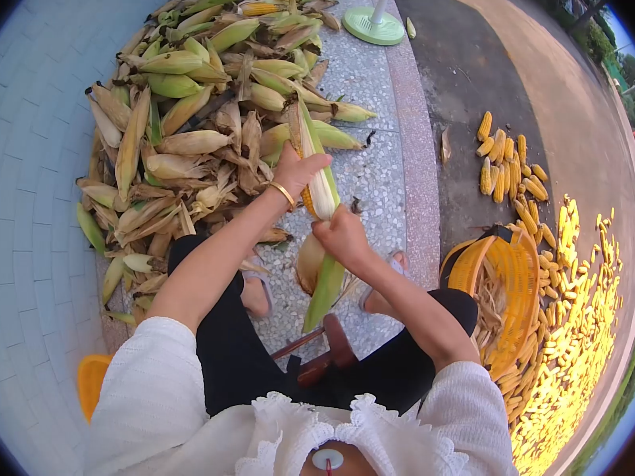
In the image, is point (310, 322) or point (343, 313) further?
point (343, 313)

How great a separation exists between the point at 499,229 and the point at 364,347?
66.1 cm

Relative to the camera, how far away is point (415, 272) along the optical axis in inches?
33.86

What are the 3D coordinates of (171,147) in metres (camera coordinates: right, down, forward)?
(-0.371, -0.231, 0.516)

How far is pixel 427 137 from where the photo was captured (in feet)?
2.871

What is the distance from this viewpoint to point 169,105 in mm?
551

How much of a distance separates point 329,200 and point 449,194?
899mm

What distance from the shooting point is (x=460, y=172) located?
1007 mm

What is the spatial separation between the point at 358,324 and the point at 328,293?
48.0cm

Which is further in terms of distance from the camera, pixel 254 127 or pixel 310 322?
pixel 254 127

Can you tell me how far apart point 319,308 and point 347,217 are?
168 millimetres

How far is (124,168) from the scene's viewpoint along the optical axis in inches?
18.34

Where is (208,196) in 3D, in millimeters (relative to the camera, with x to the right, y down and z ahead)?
(-297, -114, 617)

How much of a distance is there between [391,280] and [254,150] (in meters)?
0.512

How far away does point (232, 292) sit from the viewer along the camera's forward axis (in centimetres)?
41.5

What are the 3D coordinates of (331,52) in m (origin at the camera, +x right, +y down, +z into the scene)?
(0.069, -0.820, 0.856)

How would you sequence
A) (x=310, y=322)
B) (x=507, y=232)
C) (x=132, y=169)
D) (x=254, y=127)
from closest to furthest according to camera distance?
1. (x=310, y=322)
2. (x=132, y=169)
3. (x=254, y=127)
4. (x=507, y=232)

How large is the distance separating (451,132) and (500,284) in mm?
809

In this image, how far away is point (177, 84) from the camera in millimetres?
461

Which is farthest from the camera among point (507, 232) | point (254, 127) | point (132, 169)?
point (507, 232)

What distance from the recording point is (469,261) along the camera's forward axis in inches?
30.42

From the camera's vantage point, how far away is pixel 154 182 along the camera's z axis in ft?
1.642

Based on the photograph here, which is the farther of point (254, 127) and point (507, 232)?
point (507, 232)
